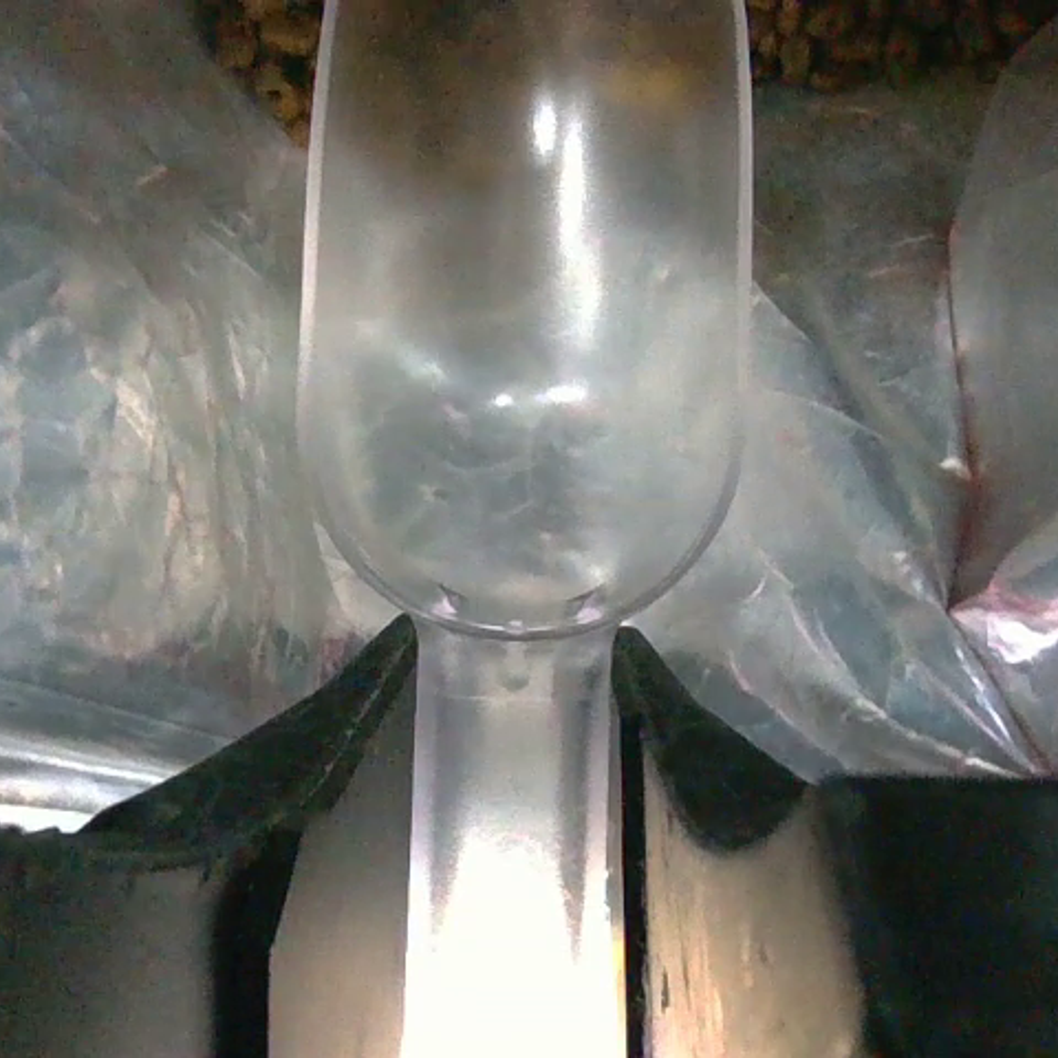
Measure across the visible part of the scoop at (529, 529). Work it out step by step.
Physical size ≈ 5.2 cm
Edges: (327, 529), (715, 529)
Size in the image = 715 - 327 = 388 px
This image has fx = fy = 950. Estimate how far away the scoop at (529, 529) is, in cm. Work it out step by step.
Depth = focal length · physical size / size in the image = 950 · 5.2 / 388 = 12.7 cm
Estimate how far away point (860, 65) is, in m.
0.219
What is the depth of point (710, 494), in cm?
12.9
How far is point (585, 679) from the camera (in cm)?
12.3
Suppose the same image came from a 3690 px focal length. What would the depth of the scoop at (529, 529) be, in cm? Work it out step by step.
Depth = focal length · physical size / size in the image = 3690 · 5.2 / 388 = 49.5 cm
